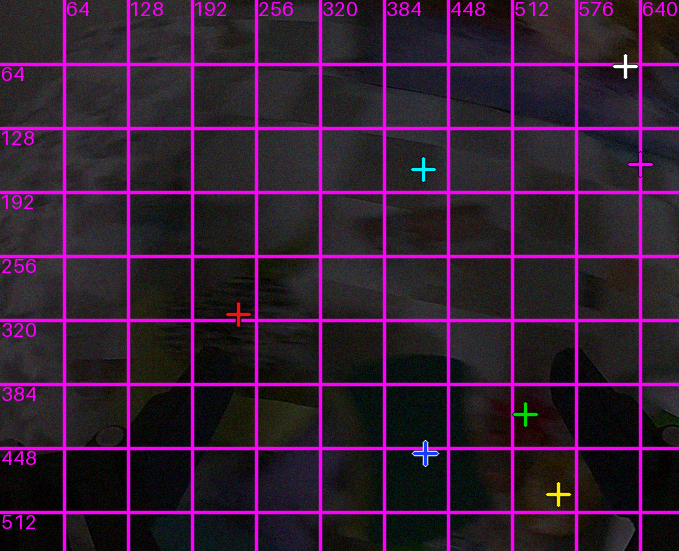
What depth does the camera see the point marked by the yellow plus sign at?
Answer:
18.4 centimeters, roughly.
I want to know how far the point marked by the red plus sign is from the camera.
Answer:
The depth is 23.2 centimeters.
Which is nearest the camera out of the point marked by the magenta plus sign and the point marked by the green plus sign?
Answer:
The point marked by the green plus sign is closest.
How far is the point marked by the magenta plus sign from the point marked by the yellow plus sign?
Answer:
The distance is about 26.9 centimeters.
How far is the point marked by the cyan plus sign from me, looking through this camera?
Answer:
Its depth is about 28.8 centimeters.
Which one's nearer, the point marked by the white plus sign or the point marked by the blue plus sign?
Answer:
The point marked by the blue plus sign is nearer the lens.
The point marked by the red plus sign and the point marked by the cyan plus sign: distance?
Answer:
16.6 centimeters or so.
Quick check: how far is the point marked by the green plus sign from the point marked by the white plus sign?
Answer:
roughly 26.5 centimeters
